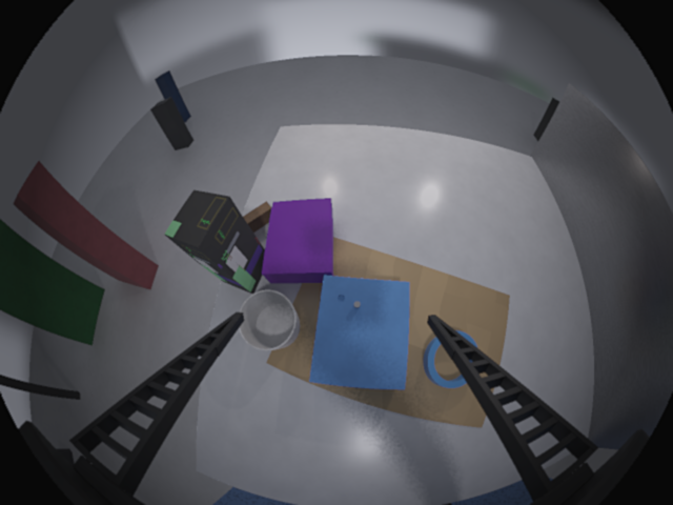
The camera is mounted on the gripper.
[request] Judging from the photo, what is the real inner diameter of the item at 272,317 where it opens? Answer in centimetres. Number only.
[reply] 9.1
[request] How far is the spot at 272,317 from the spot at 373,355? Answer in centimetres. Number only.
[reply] 18.7
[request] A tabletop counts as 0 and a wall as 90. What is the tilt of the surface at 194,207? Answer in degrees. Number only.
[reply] 0
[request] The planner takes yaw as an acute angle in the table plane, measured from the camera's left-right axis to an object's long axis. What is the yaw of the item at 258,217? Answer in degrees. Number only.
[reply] 37
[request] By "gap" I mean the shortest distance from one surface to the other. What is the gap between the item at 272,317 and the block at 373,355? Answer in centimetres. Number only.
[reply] 3.1
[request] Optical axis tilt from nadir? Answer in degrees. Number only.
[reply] 27
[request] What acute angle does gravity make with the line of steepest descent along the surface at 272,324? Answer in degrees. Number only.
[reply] 90
